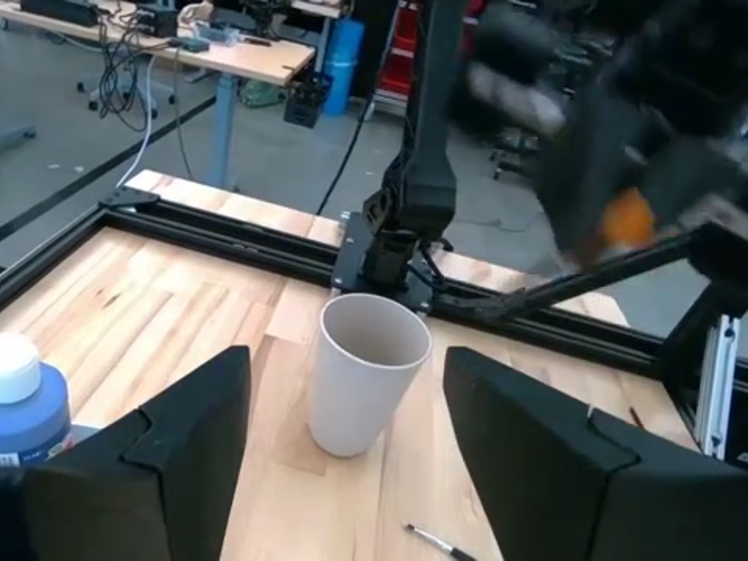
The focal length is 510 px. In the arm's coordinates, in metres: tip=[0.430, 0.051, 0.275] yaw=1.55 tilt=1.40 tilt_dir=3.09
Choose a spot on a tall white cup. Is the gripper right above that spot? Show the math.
Tall white cup: at (374, 340)
Going straight down, the gripper lands: below the picture
Offset right in the picture ~ 0.078 m
Offset up in the picture ~ 0.246 m
Picture right, in the arm's axes = (cos(yaw), sin(yaw)) = (cos(1.55), sin(1.55)) = (0.021, 1.000)
Picture up, in the arm's axes = (-sin(yaw), cos(yaw)) = (-1.000, 0.021)
Move = offset right * picture right + offset up * picture up = 0.078 * (0.021, 1.000) + 0.246 * (-1.000, 0.021) = (-0.244, 0.083) m
New position = tip + move = (0.430, 0.051) + (-0.244, 0.083) = (0.186, 0.134) m
Distance to move = sqrt((-0.244)**2 + 0.083**2) = 0.258 m
Lined up (within 0.02 m)? 0.258 >= 0.02, so no
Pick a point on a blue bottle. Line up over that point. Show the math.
Blue bottle: at (11, 407)
Going straight down, the gripper lands: below the picture
Offset right in the picture ~ -0.127 m
Offset up in the picture ~ 0.090 m
Picture right, in the arm's axes = (cos(yaw), sin(yaw)) = (cos(1.55), sin(1.55)) = (0.021, 1.000)
Picture up, in the arm's axes = (-sin(yaw), cos(yaw)) = (-1.000, 0.021)
Move = offset right * picture right + offset up * picture up = -0.127 * (0.021, 1.000) + 0.090 * (-1.000, 0.021) = (-0.093, -0.125) m
New position = tip + move = (0.430, 0.051) + (-0.093, -0.125) = (0.337, -0.074) m
Distance to move = sqrt((-0.093)**2 + (-0.125)**2) = 0.156 m
Lined up to begin with (within 0.02 m)? 0.156 >= 0.02, so no
